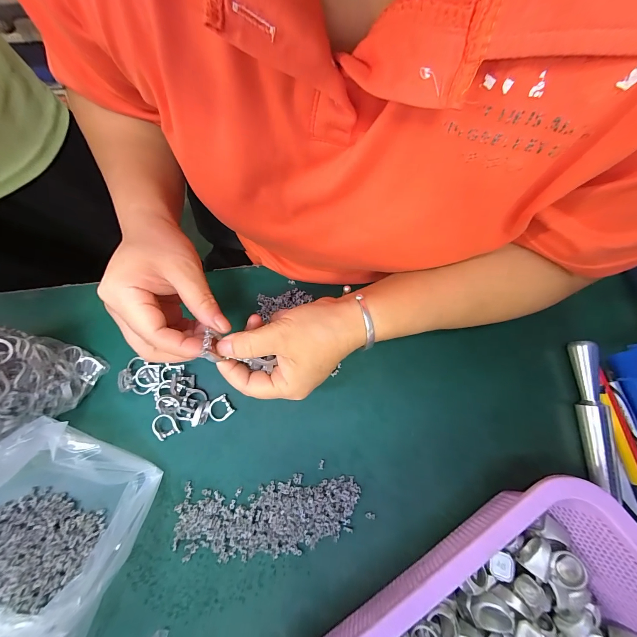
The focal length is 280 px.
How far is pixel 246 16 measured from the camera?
0.112 m

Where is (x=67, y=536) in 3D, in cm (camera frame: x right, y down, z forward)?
(-22.7, 19.8, 24.9)

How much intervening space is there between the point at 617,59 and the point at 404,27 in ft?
0.259

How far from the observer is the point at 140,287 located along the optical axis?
0.609 feet

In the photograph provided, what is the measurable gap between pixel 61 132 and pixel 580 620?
659 mm

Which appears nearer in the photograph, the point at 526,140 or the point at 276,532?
the point at 526,140

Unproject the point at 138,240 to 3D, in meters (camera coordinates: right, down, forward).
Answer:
(-0.129, -0.056, 0.198)

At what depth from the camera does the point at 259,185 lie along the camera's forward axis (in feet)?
0.631

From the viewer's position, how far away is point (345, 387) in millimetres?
284

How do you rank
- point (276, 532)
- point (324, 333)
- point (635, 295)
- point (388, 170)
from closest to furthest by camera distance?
point (388, 170)
point (324, 333)
point (276, 532)
point (635, 295)

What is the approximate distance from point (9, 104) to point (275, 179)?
301mm

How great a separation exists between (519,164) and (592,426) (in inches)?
10.42

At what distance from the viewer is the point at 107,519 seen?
0.859ft

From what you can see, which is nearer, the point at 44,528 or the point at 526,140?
the point at 526,140

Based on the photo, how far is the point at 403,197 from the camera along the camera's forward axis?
17.5 centimetres

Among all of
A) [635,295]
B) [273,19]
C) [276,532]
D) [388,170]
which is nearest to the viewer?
[273,19]

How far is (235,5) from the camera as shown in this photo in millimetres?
110

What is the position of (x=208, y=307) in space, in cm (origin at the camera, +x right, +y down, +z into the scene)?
(-8.3, -0.9, 20.8)

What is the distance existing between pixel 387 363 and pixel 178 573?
27.5 cm

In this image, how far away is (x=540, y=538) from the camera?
0.215 meters

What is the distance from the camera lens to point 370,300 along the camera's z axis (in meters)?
0.210

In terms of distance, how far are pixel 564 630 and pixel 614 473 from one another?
129 mm

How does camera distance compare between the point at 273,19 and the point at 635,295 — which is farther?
the point at 635,295
